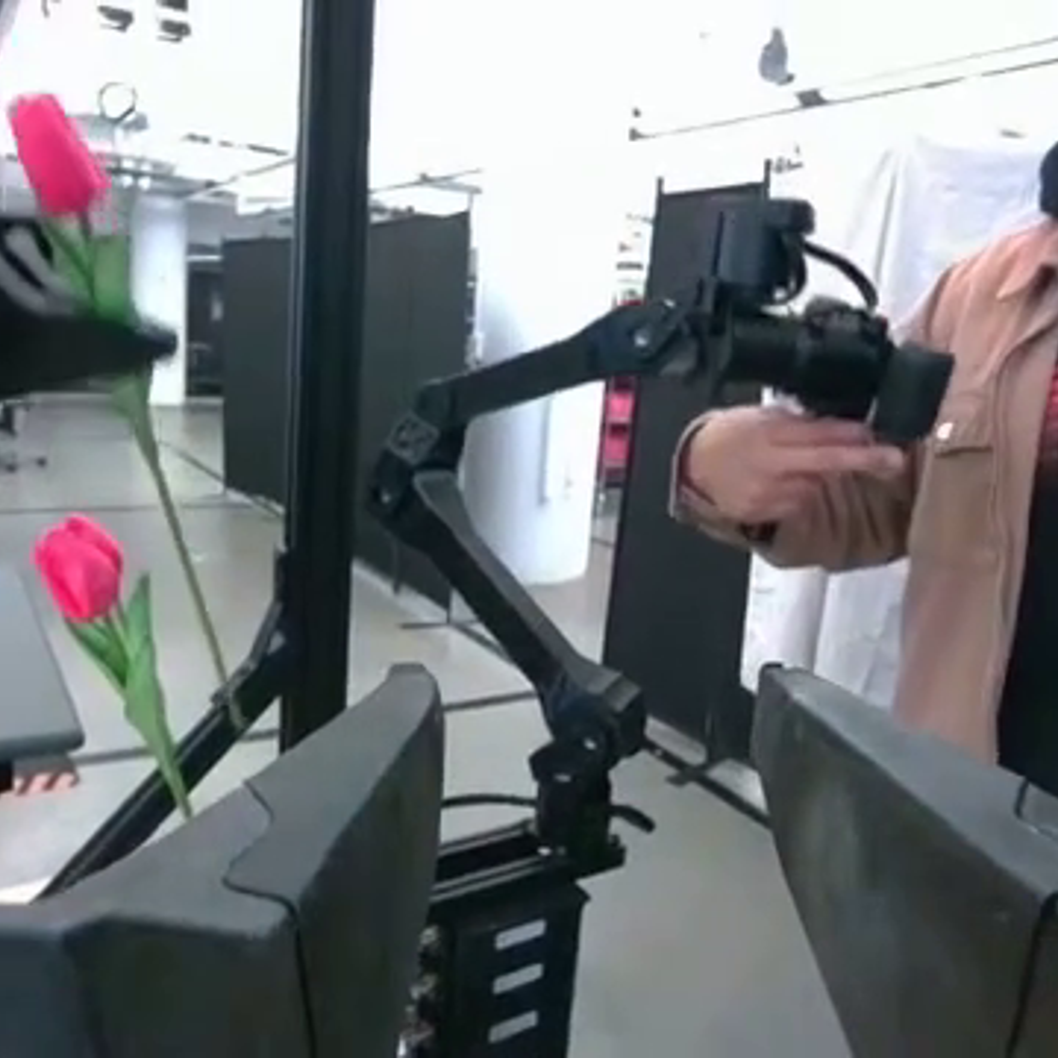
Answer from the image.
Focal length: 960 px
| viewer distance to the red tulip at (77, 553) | 483 mm |
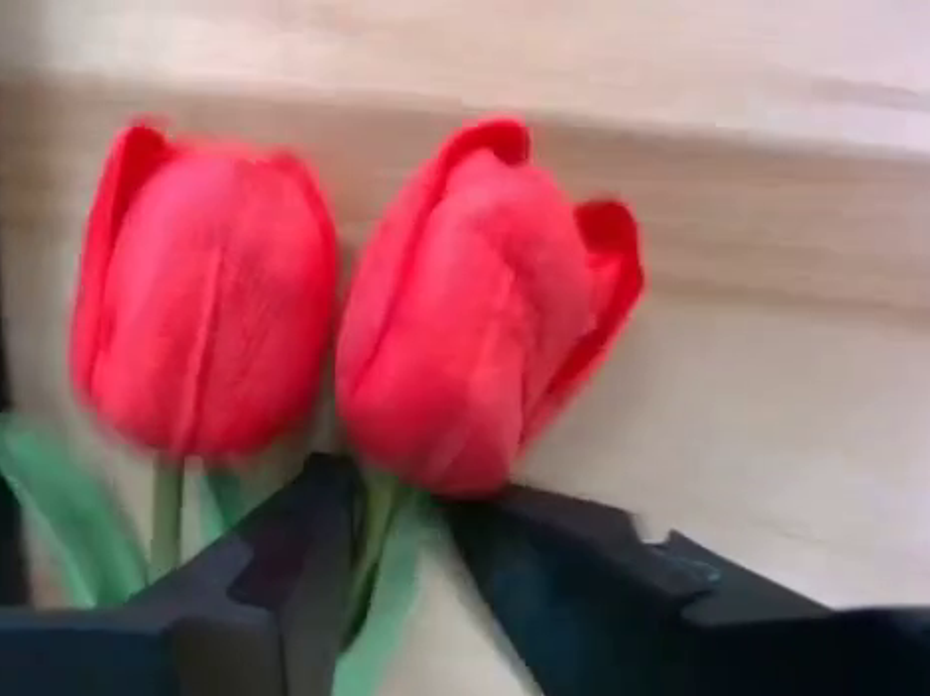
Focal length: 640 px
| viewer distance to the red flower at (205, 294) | 81 mm |
